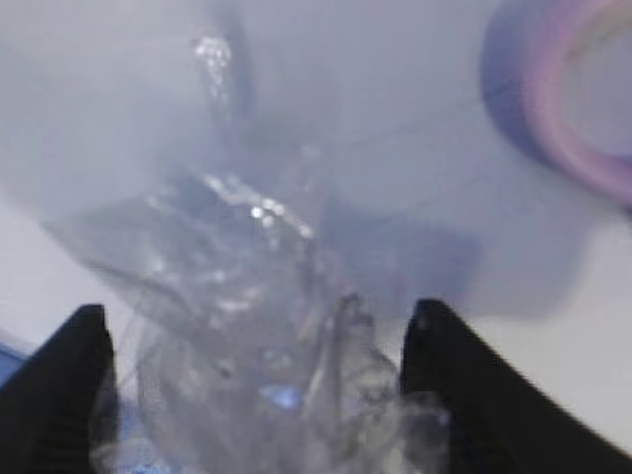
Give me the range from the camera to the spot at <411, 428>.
11.1 cm

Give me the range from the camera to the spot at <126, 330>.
14.6 cm

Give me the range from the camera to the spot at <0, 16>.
11.6 cm

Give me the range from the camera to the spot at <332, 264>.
12.9 cm

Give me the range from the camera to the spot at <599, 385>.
13.2 cm

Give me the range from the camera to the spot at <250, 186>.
12.3 cm

